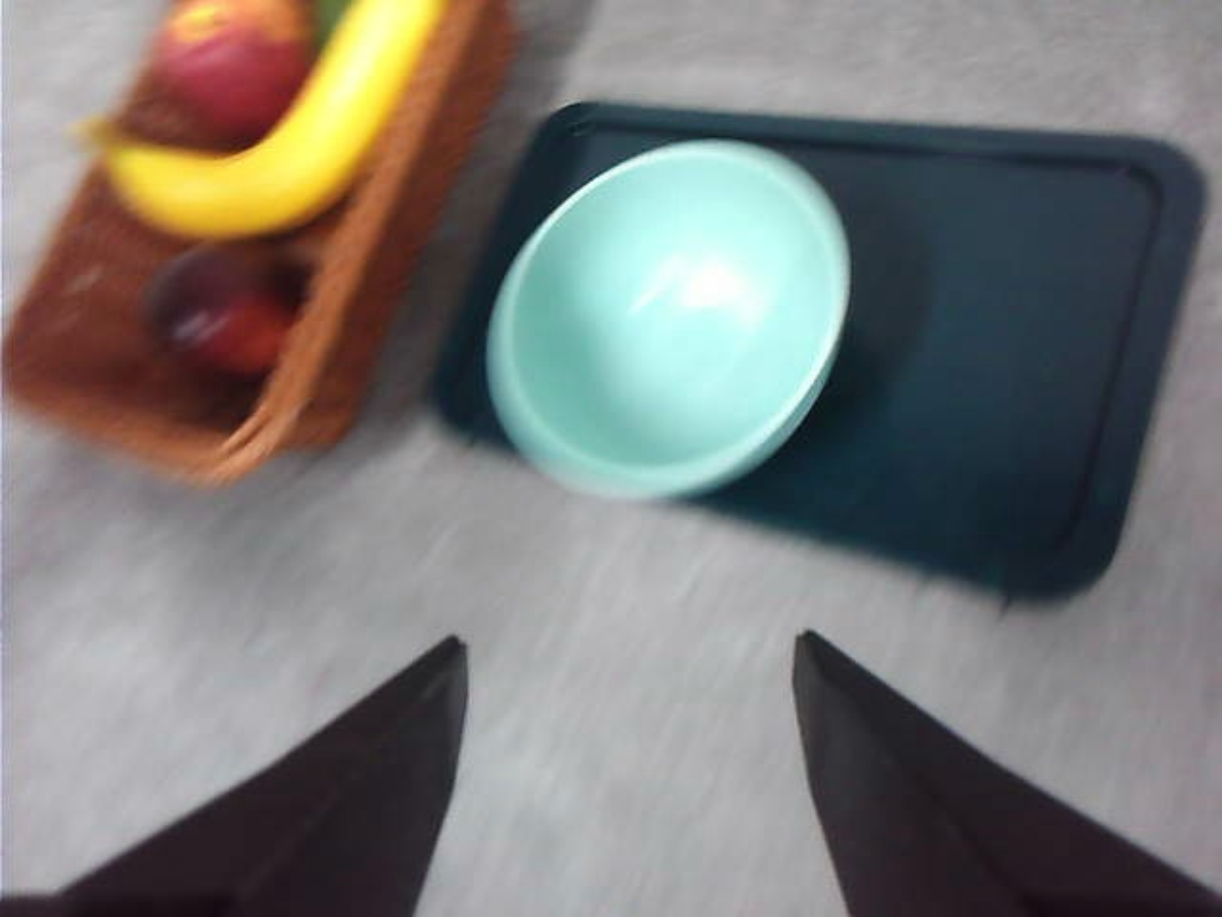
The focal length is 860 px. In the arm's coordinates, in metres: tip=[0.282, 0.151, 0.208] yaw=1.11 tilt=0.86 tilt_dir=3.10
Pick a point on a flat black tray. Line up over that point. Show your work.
Flat black tray: at (1033, 344)
Going straight down, the gripper lands at: (864, 752)
Gap right in the image ≈ 0.069 m
Gap up in the image ≈ 0.128 m
Image right, in the arm's axes = (cos(yaw), sin(yaw)) = (cos(1.11), sin(1.11)) = (0.445, 0.896)
Image up, in the arm's axes = (-sin(yaw), cos(yaw)) = (-0.896, 0.445)
Move = gap right × image right + gap up × image up = 0.069 × (0.445, 0.896) + 0.128 × (-0.896, 0.445) = (-0.084, 0.119) m
Goal = tip + move = (0.282, 0.151) + (-0.084, 0.119) = (0.198, 0.270) m
Distance to move = √((-0.084)² + 0.119²) = 0.146 m
Already lined up (within 0.02 m)? 0.146 ≥ 0.02, so no
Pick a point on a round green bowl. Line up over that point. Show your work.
Round green bowl: at (671, 318)
Going straight down, the gripper lands at: (864, 752)
Gap right in the image ≈ -0.055 m
Gap up in the image ≈ 0.161 m
Image right, in the arm's axes = (cos(yaw), sin(yaw)) = (cos(1.11), sin(1.11)) = (0.445, 0.896)
Image up, in the arm's axes = (-sin(yaw), cos(yaw)) = (-0.896, 0.445)
Move = gap right × image right + gap up × image up = -0.055 × (0.445, 0.896) + 0.161 × (-0.896, 0.445) = (-0.169, 0.022) m
Goal = tip + move = (0.282, 0.151) + (-0.169, 0.022) = (0.113, 0.173) m
Distance to move = √((-0.169)² + 0.022²) = 0.170 m
Already lined up (within 0.02 m)? 0.170 ≥ 0.02, so no
